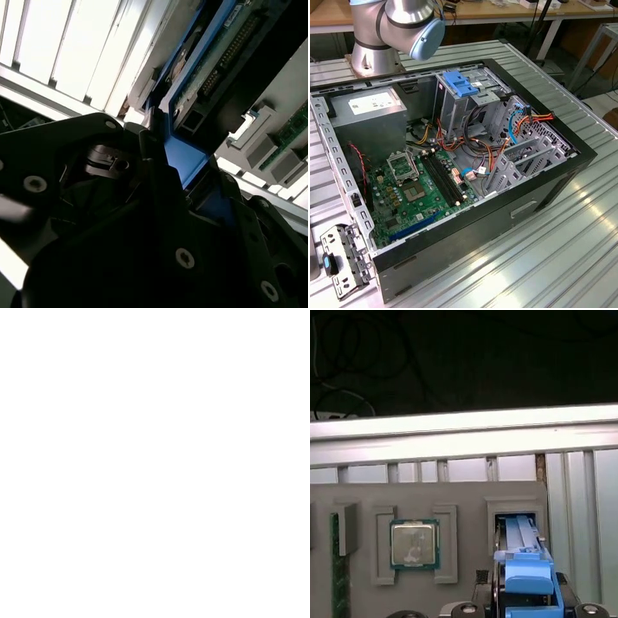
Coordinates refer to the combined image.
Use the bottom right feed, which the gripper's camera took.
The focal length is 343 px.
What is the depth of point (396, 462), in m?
0.276
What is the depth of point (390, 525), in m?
0.256
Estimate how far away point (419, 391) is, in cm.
110.1
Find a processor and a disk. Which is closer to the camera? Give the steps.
Processor: pixel (414, 543), depth ≈ 25.5 cm
Disk: pixel (527, 575), depth ≈ 12.4 cm
Compare the depths: 12.4 < 25.5
Closer to the camera: disk
